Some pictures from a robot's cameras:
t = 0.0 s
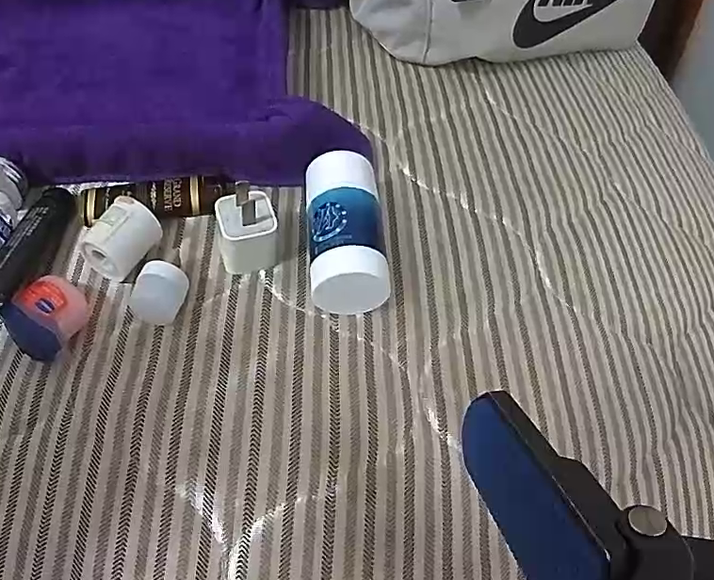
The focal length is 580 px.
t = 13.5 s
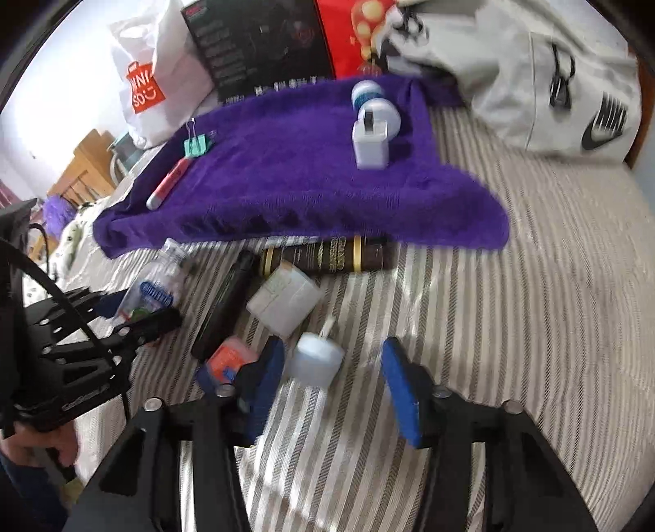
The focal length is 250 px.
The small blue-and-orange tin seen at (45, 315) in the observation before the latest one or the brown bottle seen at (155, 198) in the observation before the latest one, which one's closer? the small blue-and-orange tin
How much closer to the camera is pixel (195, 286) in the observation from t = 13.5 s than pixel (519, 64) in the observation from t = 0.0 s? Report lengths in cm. 25.3 centimeters
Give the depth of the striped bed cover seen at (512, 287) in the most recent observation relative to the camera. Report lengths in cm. 12.3 centimeters
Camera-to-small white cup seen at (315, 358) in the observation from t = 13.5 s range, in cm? 11.0 centimeters
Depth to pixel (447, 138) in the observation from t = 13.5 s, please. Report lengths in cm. 19.7 centimeters
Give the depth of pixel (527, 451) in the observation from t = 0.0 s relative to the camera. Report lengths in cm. 9.5 centimeters
